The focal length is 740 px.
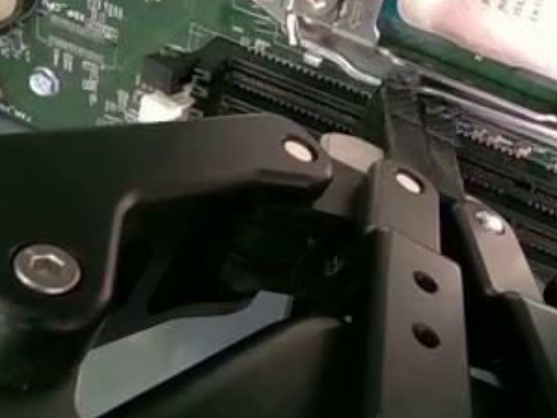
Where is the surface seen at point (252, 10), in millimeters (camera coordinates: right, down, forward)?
(-5, -42, 157)

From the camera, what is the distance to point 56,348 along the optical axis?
0.232 feet

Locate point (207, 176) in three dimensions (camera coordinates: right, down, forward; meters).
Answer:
(-0.009, -0.004, 0.096)

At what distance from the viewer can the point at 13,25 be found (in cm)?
18.3

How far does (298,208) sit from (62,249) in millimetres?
40

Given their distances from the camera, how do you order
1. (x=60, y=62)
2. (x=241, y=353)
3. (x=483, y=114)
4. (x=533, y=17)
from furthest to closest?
1. (x=60, y=62)
2. (x=483, y=114)
3. (x=533, y=17)
4. (x=241, y=353)

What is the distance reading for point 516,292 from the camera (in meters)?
0.11

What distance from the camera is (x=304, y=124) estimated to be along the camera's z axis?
6.44 inches

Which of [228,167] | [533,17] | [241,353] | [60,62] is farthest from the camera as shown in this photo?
[60,62]

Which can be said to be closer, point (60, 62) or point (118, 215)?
point (118, 215)

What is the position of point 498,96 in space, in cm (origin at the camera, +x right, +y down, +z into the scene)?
(4.3, -2.2, 14.2)

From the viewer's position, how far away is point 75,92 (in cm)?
19.0

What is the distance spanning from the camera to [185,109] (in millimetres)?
161

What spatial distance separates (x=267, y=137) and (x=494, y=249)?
40 millimetres

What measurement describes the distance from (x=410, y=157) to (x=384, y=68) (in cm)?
3.0

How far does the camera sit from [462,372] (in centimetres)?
8.0

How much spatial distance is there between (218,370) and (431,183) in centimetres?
5.7

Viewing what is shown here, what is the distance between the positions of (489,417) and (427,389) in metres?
0.02

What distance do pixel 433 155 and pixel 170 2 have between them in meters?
0.07

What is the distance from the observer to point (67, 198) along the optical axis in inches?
3.26

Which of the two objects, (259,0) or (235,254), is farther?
(259,0)

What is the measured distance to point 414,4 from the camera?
0.14 meters

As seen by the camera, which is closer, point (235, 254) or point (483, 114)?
point (235, 254)
